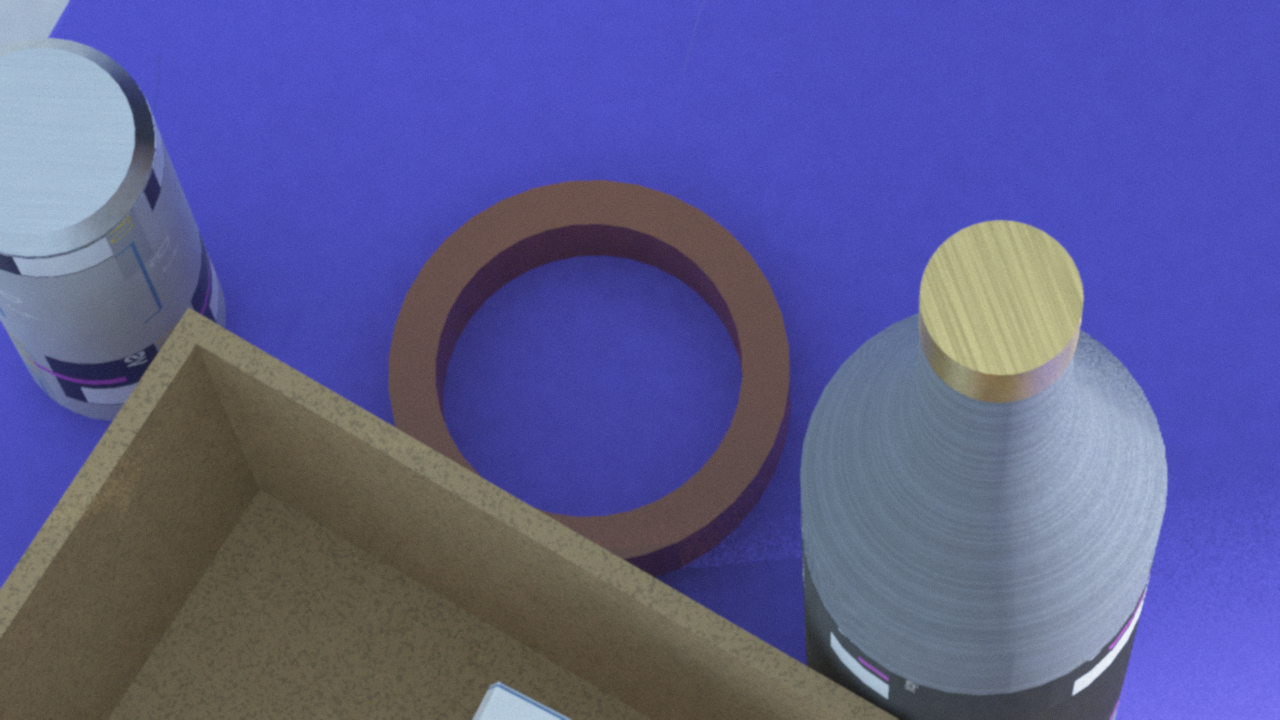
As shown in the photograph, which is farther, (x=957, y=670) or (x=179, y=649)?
(x=179, y=649)

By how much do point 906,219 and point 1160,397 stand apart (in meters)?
0.079

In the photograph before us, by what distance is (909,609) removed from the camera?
3.074 ft

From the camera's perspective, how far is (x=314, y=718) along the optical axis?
1.132 metres

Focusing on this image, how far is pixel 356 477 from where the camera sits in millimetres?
1070

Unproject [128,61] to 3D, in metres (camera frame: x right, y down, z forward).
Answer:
(-0.132, -0.077, 1.191)

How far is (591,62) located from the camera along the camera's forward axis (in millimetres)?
1185

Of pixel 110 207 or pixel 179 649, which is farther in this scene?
pixel 179 649

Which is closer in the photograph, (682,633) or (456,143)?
(682,633)

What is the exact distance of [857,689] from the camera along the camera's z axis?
1.015 metres

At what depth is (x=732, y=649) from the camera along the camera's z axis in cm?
101.2

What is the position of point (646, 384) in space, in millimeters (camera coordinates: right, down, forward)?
(2, 6, 1158)

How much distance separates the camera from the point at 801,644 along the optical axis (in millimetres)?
1135

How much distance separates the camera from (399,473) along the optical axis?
1.040 meters

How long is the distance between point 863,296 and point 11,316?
0.218m

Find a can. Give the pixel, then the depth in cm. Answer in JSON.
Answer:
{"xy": [91, 227], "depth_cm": 103.6}

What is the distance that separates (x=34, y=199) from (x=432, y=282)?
137 millimetres

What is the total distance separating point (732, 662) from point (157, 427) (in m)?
0.143

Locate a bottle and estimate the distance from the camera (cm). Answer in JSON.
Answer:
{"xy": [982, 498], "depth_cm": 90.4}
